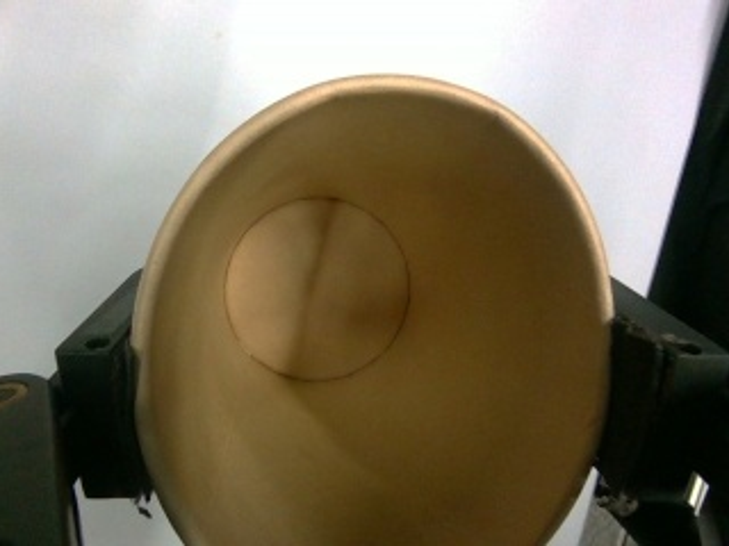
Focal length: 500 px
Operator: From this vantage point, how far off is the point at x=370, y=258? Round it.
Robot: 0.13 m
Operator: What is the depth value of the point at x=572, y=492? Round it.
Robot: 0.07 m
Operator: Which is further into the scene, the point at x=140, y=253 or the point at x=256, y=335?
Robot: The point at x=140, y=253
Operator: What's the straight distance from the point at x=256, y=335 over to the point at x=572, y=492? Round it.
Robot: 0.08 m
Operator: Give the depth of the point at x=35, y=249 relative to the camera. Round it.
Robot: 0.17 m
Operator: How far does the camera sit from the point at x=436, y=451? Round it.
Robot: 0.09 m
